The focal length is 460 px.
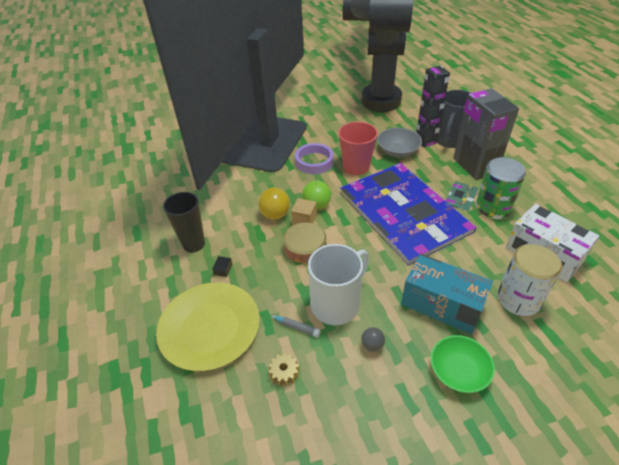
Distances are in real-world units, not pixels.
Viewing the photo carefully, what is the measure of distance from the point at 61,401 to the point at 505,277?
0.75 m

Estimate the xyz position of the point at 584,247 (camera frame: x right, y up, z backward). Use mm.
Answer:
(483, -26, -797)

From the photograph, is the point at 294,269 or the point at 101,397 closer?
the point at 101,397

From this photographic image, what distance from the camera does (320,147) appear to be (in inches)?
44.05

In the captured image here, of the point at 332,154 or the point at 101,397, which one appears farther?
the point at 332,154

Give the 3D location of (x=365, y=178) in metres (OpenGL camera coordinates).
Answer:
(0.127, 0.122, -1.035)

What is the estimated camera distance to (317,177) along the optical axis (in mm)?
1068

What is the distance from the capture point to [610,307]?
792mm

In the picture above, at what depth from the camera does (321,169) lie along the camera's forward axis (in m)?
1.07

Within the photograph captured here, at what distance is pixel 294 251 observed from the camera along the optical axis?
2.847ft

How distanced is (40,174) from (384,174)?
0.83m

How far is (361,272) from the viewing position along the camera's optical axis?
72.8 cm

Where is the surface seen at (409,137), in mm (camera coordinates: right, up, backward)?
(250, 238, -1135)

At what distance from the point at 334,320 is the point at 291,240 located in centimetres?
18.7

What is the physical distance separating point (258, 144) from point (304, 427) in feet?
2.33

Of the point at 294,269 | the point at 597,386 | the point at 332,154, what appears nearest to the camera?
the point at 597,386

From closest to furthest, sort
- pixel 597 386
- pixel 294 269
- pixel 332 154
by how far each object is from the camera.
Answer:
pixel 597 386, pixel 294 269, pixel 332 154

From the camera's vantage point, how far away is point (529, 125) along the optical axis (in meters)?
1.18

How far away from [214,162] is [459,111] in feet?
1.88

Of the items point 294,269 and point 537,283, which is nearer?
point 537,283

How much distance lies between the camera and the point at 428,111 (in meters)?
1.06

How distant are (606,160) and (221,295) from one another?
942 millimetres

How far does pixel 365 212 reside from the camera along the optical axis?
958 millimetres
